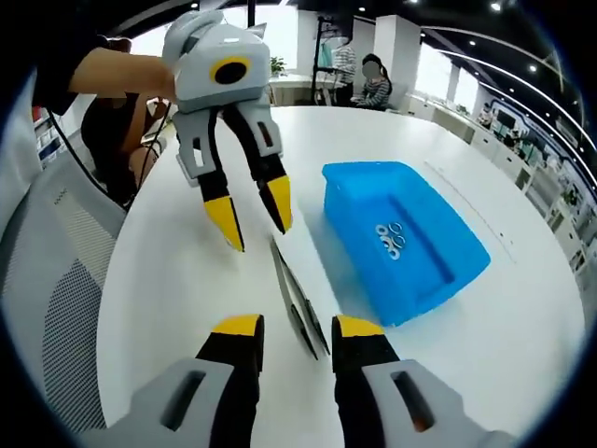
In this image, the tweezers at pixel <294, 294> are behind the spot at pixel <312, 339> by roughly 2.6 centimeters.
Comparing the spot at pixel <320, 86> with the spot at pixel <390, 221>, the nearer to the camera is the spot at pixel <390, 221>.
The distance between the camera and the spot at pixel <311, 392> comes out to 10.1 centimeters.
